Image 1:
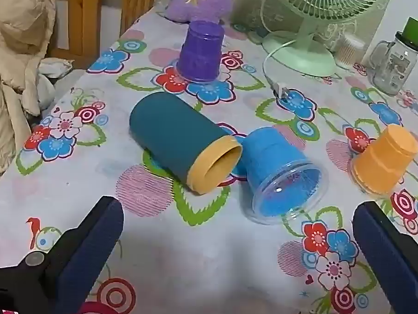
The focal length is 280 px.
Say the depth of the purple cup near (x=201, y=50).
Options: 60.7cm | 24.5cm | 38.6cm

38.6cm

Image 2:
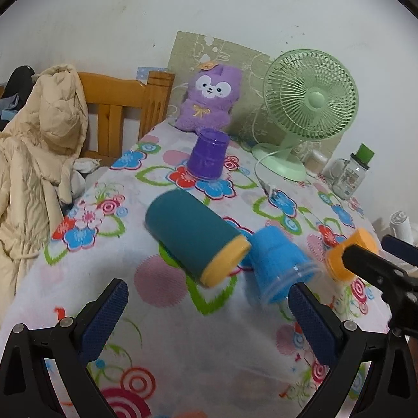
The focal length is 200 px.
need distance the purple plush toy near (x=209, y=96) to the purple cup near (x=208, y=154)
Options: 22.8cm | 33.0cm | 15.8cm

22.8cm

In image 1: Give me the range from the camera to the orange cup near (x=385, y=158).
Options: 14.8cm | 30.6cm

30.6cm

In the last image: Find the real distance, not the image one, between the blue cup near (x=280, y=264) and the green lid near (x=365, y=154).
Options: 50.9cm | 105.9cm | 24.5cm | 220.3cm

50.9cm

